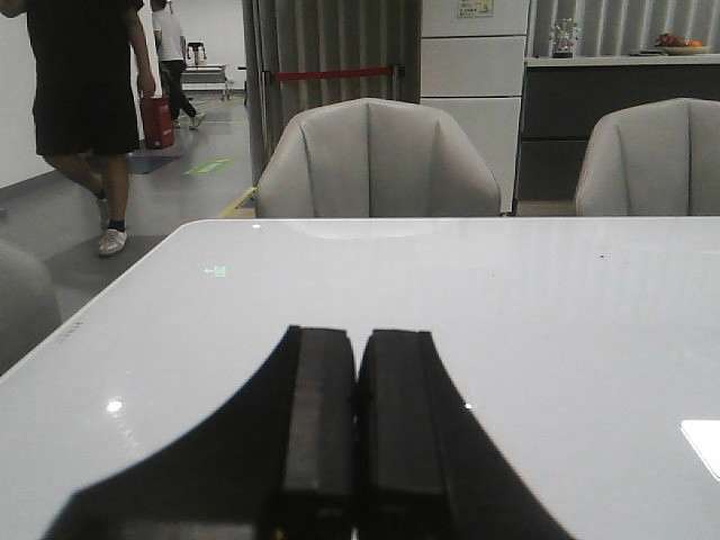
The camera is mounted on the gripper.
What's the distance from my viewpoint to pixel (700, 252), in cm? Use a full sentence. From the viewpoint of this photo, pixel (700, 252) is 73.3 centimetres away.
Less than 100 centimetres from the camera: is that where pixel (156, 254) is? yes
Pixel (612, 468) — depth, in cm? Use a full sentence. Seen from the camera, pixel (612, 468) lies at a depth of 36.8 centimetres.
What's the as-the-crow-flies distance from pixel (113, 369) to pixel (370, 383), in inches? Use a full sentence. The straight-line distance between pixel (113, 369) and pixel (370, 383) is 18.9 inches.
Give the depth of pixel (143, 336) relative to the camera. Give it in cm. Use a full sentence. Measured from the camera, pixel (143, 336) is 56.5 centimetres away.
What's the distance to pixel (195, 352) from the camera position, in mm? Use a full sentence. Pixel (195, 352) sits 530 millimetres from the camera.
